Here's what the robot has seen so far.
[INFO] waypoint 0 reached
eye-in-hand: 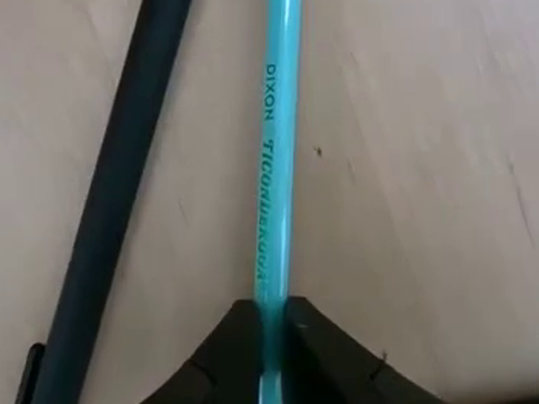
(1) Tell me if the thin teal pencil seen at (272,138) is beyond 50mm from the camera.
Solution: Yes
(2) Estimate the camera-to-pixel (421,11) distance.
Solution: 104mm
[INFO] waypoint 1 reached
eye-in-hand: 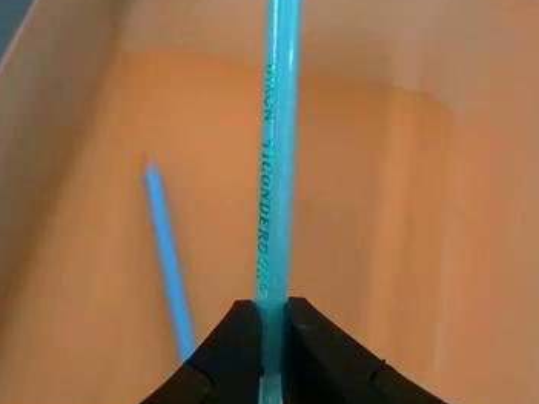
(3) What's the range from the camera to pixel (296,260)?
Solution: 207mm
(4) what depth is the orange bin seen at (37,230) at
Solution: 203mm
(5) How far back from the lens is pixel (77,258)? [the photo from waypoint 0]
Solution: 97mm
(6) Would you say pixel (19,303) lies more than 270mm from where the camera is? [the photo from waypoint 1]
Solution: No
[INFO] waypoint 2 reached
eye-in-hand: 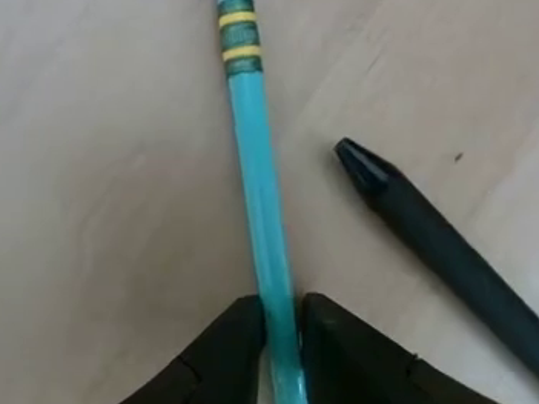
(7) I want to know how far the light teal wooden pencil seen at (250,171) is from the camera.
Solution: 86mm
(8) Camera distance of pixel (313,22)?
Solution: 89mm
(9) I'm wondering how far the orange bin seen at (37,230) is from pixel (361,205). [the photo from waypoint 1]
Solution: 140mm
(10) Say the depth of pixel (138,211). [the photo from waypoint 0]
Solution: 102mm
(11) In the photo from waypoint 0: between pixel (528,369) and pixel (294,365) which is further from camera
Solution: Pixel (528,369)
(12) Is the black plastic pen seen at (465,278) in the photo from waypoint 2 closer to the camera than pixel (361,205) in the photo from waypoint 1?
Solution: Yes
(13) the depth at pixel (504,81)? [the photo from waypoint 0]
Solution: 105mm
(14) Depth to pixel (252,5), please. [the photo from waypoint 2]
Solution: 85mm
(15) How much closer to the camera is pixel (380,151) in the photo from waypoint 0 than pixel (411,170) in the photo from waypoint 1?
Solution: 126mm
